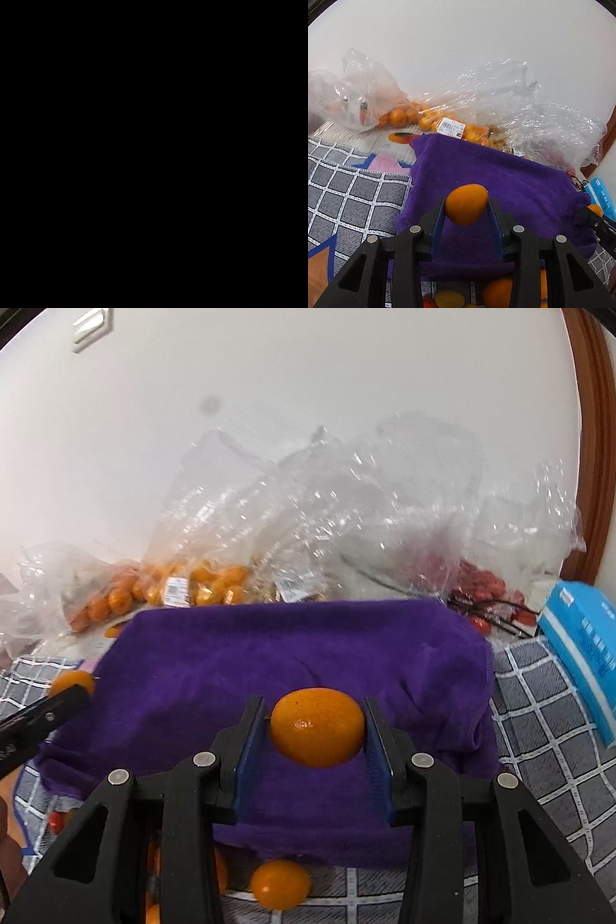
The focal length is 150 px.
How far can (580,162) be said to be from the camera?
0.381 metres

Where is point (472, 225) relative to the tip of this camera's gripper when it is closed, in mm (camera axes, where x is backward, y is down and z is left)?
(-41, 47, -10)

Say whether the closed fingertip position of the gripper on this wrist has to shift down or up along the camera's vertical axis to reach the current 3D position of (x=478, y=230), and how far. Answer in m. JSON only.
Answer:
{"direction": "down", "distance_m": 0.052}

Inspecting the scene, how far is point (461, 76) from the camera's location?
275 mm

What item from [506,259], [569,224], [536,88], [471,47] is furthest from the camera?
[536,88]

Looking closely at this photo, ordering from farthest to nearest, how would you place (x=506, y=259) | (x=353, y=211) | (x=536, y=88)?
(x=536, y=88)
(x=353, y=211)
(x=506, y=259)

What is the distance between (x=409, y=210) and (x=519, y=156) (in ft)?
0.853

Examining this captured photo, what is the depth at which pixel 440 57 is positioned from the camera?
0.979ft

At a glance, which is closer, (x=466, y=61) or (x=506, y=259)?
(x=506, y=259)

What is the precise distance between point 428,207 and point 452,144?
4.81 inches

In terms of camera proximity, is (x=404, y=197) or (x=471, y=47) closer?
(x=404, y=197)

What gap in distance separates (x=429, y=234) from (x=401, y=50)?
0.395 metres

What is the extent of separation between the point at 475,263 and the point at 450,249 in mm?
33

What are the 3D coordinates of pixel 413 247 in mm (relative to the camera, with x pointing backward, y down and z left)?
(-60, 46, 25)

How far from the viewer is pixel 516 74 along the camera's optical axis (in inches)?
9.89

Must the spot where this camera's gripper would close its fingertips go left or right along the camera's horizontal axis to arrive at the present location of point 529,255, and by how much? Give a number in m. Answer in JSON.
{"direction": "right", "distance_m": 0.028}

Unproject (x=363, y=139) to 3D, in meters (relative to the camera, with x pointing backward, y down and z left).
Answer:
(-0.231, -0.031, 0.187)

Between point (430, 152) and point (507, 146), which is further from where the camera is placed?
point (507, 146)

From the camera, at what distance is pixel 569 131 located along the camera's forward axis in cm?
26.1

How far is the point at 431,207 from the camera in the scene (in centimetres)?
16.4

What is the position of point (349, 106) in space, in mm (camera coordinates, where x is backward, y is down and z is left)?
(-189, -88, 198)

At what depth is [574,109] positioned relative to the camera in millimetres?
375

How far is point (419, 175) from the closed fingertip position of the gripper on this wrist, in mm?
71

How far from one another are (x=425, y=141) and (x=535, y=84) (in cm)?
33.5

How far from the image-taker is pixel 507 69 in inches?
9.70

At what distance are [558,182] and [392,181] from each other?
0.343 m

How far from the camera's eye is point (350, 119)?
21.3cm
